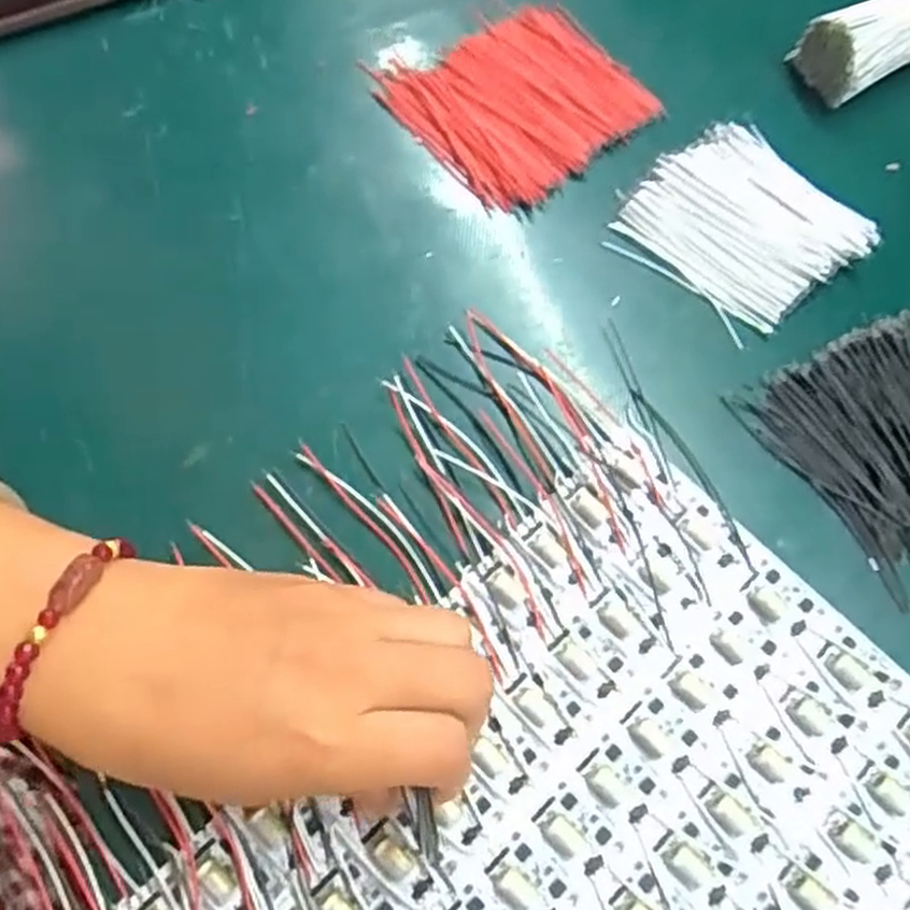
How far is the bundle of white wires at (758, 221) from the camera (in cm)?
37.3
